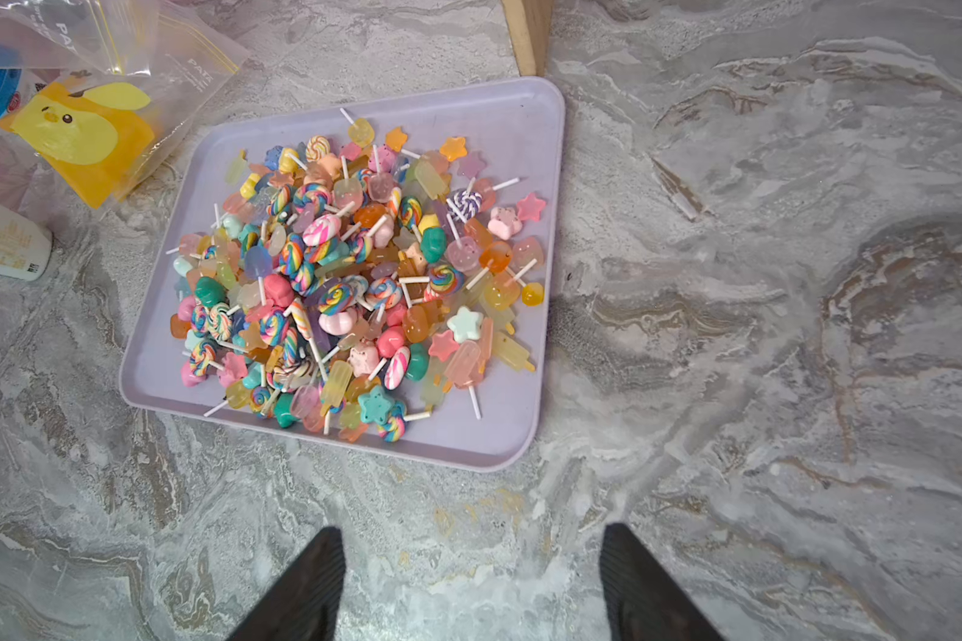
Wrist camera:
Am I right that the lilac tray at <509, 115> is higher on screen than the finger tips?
yes
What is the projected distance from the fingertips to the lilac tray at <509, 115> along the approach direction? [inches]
11 inches
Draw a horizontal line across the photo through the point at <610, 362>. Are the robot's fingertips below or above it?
below
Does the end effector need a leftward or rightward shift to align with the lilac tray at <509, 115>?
right
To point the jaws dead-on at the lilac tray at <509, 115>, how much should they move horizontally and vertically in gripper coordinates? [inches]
right: 1 inch, up: 3 inches
